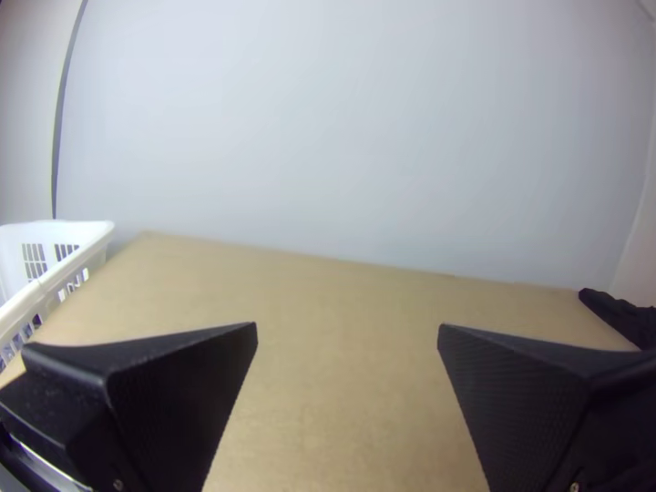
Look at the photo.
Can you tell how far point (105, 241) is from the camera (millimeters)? Roughly 400 mm from the viewpoint.
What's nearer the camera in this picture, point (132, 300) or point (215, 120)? The nearer one is point (132, 300).
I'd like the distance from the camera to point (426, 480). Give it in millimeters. Roughly 181 mm from the viewpoint.
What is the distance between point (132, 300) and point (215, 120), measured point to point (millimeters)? Roughly 405 mm.
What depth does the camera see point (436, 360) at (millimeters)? About 334 mm from the camera.
